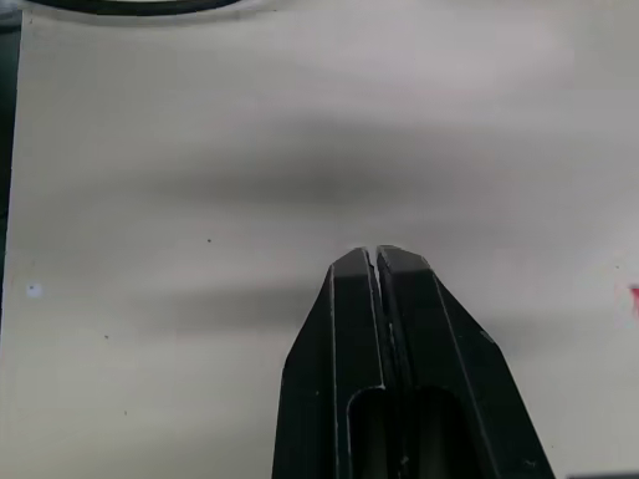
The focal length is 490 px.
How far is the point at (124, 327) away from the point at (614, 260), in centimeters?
It's about 20.6 cm.
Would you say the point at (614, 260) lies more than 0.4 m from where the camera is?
nope
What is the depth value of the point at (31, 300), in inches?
The depth is 5.7 in.
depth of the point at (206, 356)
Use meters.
I'd say 0.155 m.
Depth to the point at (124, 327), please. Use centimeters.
The point at (124, 327) sits about 15.0 cm away.
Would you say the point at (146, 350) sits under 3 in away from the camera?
nope
